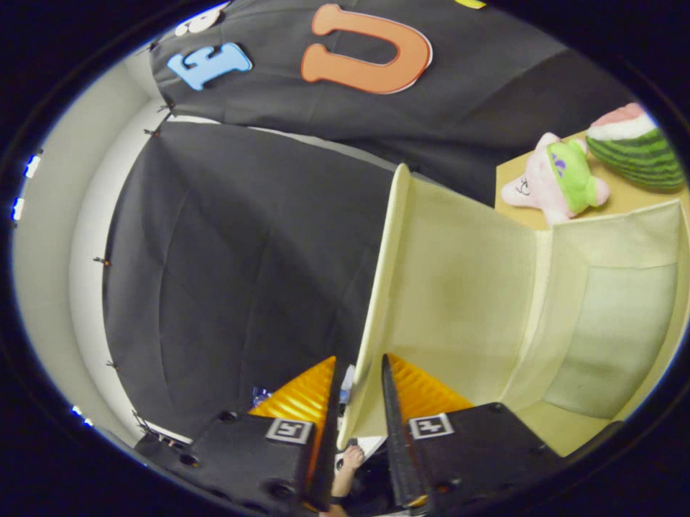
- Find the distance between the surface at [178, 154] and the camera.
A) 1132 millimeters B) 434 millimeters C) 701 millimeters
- C
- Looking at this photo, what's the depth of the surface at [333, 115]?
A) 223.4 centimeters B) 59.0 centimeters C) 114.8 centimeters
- B
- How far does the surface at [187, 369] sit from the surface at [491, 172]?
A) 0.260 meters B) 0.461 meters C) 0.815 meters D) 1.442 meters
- D
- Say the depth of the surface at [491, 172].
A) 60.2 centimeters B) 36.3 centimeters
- A
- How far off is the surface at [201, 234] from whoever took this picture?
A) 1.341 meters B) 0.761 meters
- B
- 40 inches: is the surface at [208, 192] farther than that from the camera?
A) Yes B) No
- B
